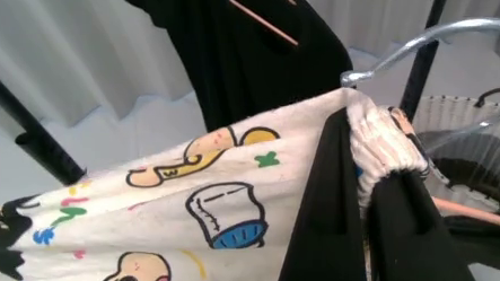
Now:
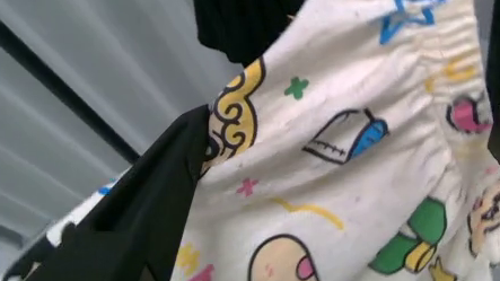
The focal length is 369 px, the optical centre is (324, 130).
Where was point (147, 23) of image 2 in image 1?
out of view
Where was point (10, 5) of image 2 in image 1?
out of view
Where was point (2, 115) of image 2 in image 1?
out of view
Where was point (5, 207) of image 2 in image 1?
out of view
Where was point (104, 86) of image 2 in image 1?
out of view
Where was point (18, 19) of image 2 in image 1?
out of view
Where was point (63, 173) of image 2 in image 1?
out of view
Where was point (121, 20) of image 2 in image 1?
out of view
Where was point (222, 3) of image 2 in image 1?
out of view
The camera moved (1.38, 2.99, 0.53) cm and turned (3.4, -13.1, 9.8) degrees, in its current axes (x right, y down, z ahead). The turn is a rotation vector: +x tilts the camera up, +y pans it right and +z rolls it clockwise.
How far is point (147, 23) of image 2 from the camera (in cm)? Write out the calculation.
In image 1: out of view, so can't triangulate
Depth ≈ 119.3 cm
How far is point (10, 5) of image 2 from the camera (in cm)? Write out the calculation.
In image 1: out of view, so can't triangulate
Depth ≈ 99.4 cm
